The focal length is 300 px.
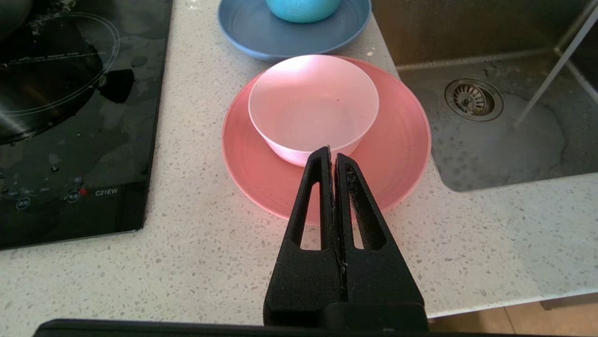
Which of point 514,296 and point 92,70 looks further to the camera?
point 92,70

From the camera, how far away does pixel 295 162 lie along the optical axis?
26.3cm

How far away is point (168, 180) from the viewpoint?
0.281 metres

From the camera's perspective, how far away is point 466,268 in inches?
9.48

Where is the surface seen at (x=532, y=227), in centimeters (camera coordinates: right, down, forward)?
(20.1, 4.6, 25.7)

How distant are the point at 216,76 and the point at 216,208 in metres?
0.167

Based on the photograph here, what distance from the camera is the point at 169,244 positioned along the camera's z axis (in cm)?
25.4

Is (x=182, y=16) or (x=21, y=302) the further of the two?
(x=182, y=16)

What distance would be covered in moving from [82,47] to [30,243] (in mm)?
249

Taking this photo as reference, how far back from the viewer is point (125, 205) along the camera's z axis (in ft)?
0.873

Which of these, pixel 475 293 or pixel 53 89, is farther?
pixel 53 89

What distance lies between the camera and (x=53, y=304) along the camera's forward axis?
23.2 cm

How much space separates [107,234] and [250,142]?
0.145 m

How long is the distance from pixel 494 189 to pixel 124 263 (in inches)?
13.00

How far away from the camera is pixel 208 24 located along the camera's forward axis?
1.311ft

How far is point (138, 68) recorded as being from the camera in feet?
1.152

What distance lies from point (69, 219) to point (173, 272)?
0.352ft

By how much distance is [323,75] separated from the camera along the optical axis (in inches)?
11.80

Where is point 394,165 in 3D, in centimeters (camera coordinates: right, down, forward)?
(8.3, -0.6, 26.6)

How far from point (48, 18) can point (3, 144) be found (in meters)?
0.211

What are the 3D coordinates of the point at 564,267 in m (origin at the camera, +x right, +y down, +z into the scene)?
(0.211, 0.075, 0.239)
